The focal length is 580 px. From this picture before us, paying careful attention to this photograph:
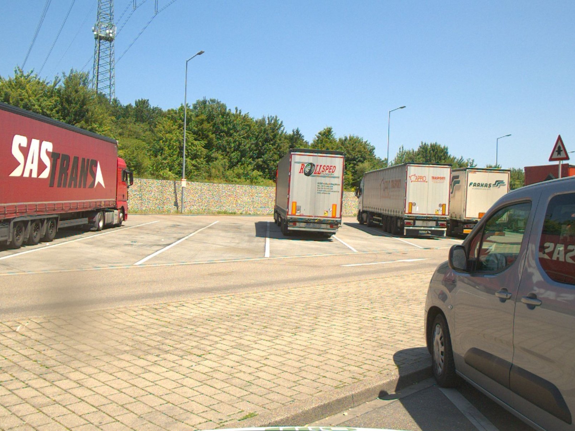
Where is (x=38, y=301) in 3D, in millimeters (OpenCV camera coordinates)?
(-3854, 1264, 8937)

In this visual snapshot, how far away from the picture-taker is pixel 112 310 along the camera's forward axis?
756 centimetres

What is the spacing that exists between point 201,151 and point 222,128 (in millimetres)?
4716

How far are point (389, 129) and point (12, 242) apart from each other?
187 ft

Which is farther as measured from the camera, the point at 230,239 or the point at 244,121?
the point at 244,121

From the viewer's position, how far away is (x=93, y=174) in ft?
79.0

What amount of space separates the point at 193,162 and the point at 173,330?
46.7 meters

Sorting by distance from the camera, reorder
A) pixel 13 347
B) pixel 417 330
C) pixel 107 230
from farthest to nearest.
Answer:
pixel 107 230 → pixel 417 330 → pixel 13 347

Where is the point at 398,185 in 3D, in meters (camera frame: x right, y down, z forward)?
(6.43, -1.63, 33.64)

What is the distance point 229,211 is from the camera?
52.2 meters

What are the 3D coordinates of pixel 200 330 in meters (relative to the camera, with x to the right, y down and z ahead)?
(-1.00, 1.27, 6.68)

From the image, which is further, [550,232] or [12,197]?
[12,197]

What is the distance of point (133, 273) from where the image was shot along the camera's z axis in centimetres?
1338

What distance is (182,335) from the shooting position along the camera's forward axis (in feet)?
21.3

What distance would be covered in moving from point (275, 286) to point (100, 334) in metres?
5.39

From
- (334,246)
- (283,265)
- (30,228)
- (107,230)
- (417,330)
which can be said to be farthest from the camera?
(107,230)

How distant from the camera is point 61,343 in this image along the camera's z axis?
19.2 ft

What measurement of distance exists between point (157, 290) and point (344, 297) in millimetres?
3446

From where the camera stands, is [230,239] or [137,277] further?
[230,239]

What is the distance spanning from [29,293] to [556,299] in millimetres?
8966

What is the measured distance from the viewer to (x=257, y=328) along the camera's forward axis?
270 inches

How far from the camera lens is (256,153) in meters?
58.9

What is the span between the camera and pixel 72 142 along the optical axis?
2160 centimetres
